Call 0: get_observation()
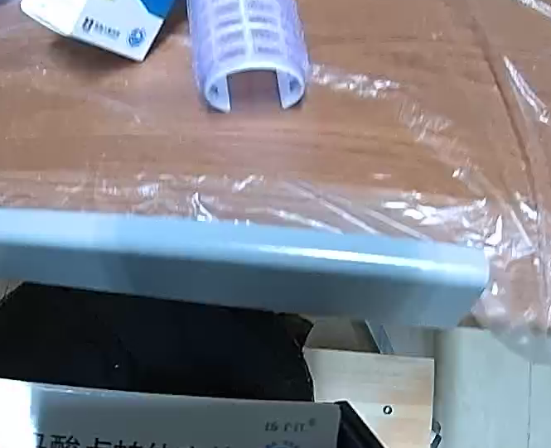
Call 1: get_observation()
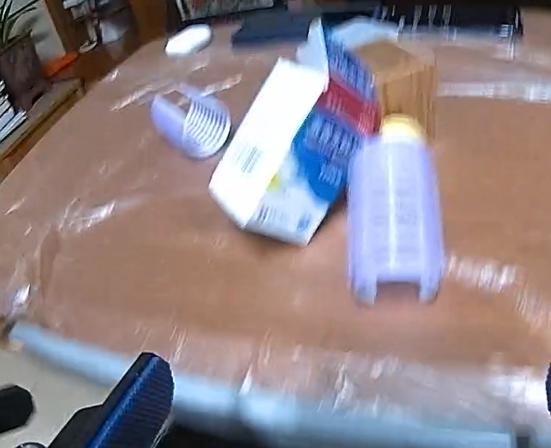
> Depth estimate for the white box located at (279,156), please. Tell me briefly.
That's 211 mm.
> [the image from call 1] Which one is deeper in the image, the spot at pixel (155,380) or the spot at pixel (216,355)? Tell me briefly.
The spot at pixel (216,355), I'd say.
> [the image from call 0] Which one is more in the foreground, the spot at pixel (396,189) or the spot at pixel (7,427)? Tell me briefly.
Closer: the spot at pixel (7,427)
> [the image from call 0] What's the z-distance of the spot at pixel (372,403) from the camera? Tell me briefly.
500 mm.
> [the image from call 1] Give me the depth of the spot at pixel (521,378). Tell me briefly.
Roughly 160 mm from the viewpoint.
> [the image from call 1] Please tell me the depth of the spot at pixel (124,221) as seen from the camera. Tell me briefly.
Roughly 310 mm.
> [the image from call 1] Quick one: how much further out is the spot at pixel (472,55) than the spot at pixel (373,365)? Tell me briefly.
171 mm behind.
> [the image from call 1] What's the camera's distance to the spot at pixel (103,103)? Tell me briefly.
Roughly 487 mm.
